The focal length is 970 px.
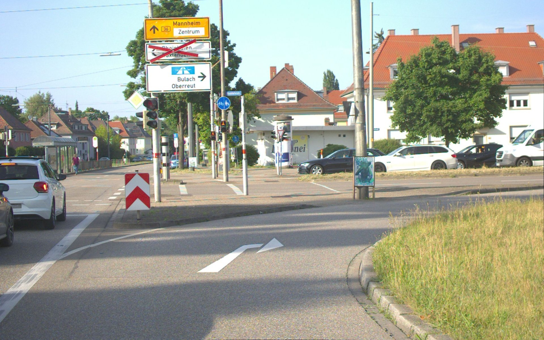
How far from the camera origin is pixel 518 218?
17.1 m

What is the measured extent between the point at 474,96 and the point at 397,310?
62321mm

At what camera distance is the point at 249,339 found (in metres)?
8.10

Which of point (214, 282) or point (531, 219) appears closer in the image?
point (214, 282)

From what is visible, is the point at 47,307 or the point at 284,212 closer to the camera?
the point at 47,307

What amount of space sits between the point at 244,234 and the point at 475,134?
57.1 m

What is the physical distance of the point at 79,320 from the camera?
897 centimetres

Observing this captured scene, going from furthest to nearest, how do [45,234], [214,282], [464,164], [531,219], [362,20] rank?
[464,164]
[362,20]
[45,234]
[531,219]
[214,282]

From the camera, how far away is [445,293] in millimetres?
8950

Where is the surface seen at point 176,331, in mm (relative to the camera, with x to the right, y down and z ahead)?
(-809, 1415, 8388)

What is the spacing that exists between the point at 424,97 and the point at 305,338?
208 feet

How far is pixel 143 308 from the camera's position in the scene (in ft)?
31.9

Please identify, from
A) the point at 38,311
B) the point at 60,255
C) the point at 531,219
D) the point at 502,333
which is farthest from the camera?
the point at 531,219

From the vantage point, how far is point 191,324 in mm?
8669

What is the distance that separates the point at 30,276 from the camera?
39.9ft

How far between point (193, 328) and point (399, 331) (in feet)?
5.90

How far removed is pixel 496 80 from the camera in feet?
225

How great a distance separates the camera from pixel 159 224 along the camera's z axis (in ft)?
64.6

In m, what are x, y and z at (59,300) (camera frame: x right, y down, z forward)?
(-2.22, 1.40, 10.24)

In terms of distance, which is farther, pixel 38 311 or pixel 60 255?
pixel 60 255

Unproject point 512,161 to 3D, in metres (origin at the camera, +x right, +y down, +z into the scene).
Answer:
(11.90, -0.27, 47.62)

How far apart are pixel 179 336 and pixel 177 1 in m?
71.4

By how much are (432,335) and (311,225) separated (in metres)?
12.0
